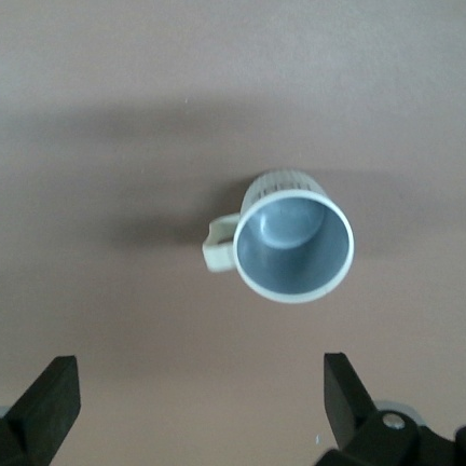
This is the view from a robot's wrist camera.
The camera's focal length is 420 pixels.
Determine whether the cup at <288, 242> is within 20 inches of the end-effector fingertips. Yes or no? yes
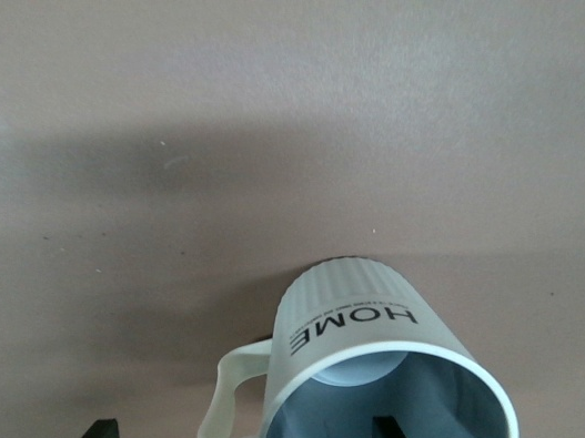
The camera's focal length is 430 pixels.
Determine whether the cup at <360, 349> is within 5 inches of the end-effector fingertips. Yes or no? yes
